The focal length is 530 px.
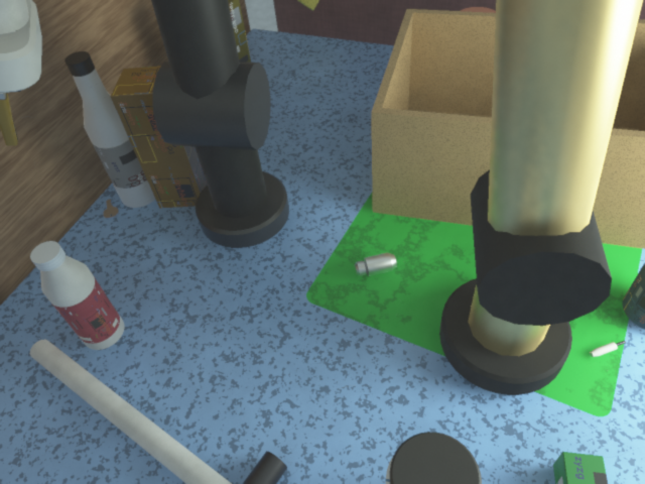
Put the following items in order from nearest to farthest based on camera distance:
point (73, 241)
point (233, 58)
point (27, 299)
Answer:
point (233, 58) < point (27, 299) < point (73, 241)

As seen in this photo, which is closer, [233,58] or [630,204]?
[233,58]

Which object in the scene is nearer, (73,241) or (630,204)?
(630,204)

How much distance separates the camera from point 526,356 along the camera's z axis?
0.560 metres

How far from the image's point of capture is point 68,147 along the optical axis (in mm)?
768

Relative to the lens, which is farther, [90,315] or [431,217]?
[431,217]

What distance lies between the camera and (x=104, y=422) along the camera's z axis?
587mm

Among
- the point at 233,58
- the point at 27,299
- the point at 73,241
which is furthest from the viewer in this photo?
the point at 73,241

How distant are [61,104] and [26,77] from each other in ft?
1.294

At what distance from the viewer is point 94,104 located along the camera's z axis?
2.251 ft

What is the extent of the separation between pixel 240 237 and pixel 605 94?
1.601 feet

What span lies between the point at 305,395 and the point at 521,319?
24.6 cm

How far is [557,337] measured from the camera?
571 mm

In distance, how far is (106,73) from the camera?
804mm

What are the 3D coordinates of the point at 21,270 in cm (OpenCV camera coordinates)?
(-41.7, 4.0, 74.1)

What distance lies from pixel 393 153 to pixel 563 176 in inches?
12.44

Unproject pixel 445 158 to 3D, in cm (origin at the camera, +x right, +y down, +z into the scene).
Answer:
(15.2, -10.2, 65.7)

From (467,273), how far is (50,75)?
60.7 centimetres

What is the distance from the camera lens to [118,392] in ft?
1.998

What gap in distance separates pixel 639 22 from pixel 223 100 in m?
0.568

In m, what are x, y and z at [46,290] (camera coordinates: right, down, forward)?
(-0.292, 0.052, 0.567)

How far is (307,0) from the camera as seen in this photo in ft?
3.409

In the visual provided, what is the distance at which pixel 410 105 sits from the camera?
0.906 metres
